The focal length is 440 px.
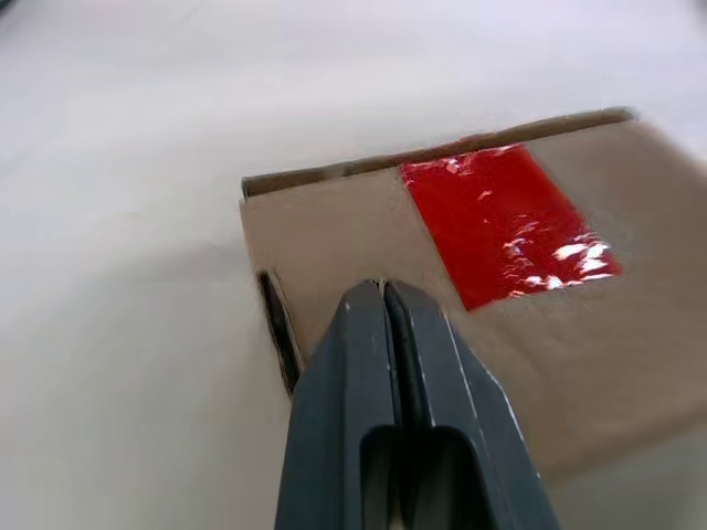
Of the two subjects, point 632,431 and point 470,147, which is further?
point 470,147

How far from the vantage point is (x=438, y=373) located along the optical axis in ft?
0.209

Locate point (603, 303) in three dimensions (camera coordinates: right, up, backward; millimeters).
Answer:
(62, -9, -107)

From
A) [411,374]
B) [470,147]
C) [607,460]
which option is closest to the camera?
[411,374]

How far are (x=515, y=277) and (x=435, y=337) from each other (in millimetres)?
50

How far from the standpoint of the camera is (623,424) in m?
0.088

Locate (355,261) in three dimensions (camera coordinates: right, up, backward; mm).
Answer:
(0, 2, -112)

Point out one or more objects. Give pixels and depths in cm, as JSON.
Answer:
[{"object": "red tape", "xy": [502, 222], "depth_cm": 12.1}]

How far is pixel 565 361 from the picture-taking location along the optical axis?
9.7cm

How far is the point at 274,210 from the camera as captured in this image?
4.76 inches

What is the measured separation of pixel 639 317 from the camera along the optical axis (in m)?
0.104

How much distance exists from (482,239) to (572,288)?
26 millimetres

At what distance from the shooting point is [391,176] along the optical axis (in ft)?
0.434

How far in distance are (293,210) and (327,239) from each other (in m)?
0.014

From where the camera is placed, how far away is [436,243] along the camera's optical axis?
4.61 inches

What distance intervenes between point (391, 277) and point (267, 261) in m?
0.031

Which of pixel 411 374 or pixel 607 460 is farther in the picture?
pixel 607 460

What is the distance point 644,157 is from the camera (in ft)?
0.459
